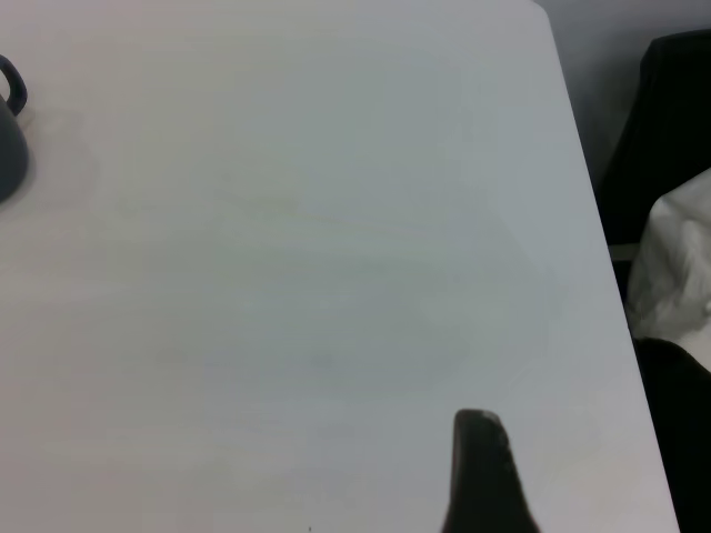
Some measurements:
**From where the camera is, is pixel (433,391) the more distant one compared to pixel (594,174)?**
no

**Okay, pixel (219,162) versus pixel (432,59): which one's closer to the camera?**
pixel (219,162)

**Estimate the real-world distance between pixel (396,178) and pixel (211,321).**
20.8 cm

